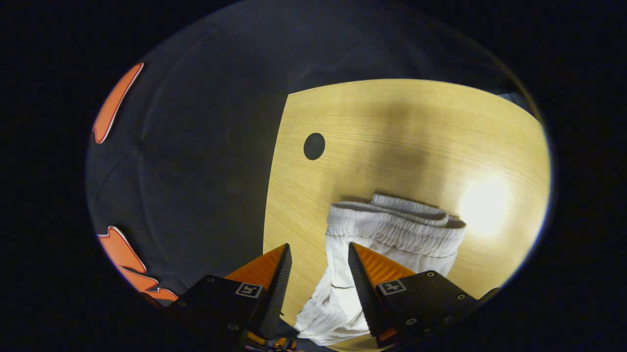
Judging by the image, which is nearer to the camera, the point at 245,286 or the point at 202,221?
the point at 245,286

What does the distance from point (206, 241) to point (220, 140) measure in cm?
26.1

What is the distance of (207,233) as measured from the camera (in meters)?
0.277

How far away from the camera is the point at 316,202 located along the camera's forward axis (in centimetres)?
28.3

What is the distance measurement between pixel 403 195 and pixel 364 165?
0.074m

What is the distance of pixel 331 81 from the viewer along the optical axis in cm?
31.6

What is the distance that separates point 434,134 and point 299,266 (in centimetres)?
39.4

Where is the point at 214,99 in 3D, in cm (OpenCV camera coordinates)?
(-19.0, -17.3, 21.7)

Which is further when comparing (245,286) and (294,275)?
(294,275)

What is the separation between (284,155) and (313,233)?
0.204 m

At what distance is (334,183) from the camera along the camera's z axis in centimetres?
25.7

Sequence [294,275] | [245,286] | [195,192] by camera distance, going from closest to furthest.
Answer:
[245,286], [195,192], [294,275]

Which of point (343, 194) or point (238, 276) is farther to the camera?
point (343, 194)

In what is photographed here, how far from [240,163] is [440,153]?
0.353 meters

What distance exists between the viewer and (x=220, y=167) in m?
0.273

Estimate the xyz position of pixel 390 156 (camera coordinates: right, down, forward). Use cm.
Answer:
(10.2, -3.6, 19.2)

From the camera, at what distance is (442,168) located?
0.143 metres

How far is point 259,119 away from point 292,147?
0.106m

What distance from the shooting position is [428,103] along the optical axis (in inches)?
5.67

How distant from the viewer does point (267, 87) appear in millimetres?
288

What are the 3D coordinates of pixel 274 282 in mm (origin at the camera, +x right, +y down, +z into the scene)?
(-26, 77, 80)

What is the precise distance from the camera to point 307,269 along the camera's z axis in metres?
0.298

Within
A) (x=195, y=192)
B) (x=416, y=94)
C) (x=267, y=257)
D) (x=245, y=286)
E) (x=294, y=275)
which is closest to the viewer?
(x=245, y=286)
